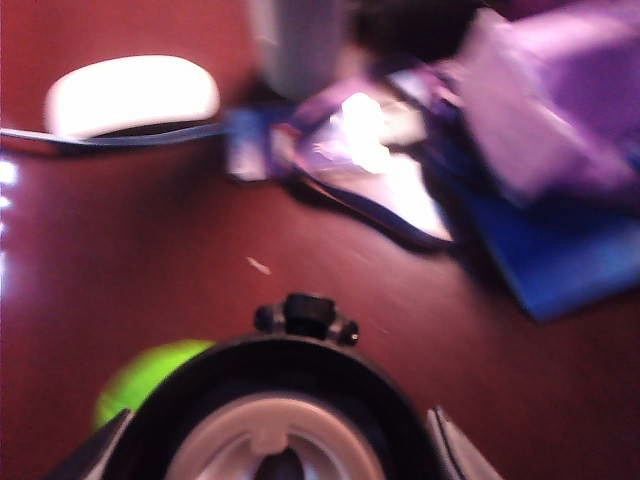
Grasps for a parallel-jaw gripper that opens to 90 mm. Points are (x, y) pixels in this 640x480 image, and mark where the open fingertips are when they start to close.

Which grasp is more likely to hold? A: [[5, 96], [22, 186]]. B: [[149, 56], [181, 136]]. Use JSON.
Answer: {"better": "B", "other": "slips"}

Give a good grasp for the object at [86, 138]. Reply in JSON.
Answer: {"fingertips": [[148, 147], [156, 58]]}

